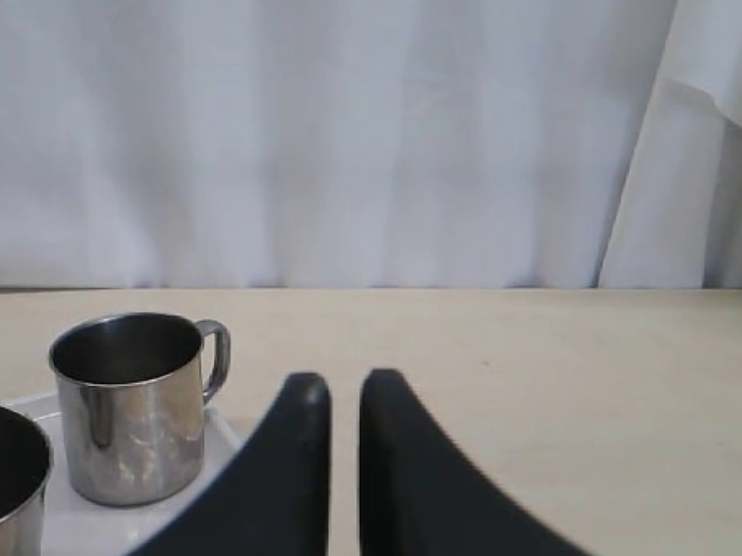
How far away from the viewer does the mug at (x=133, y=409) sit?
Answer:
Maybe 41.8 centimetres.
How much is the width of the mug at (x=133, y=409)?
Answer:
Maybe 8.2 centimetres.
